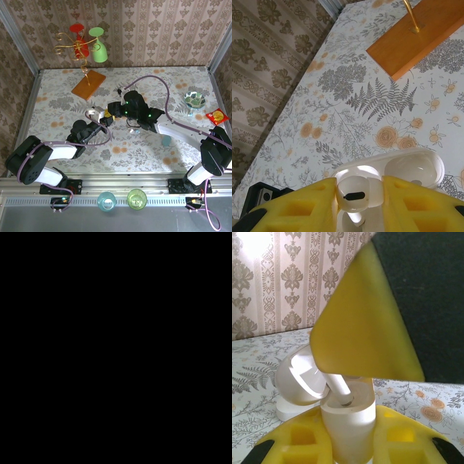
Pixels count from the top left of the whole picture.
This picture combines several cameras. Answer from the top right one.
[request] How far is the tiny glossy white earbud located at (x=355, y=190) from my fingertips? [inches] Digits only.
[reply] 0.3
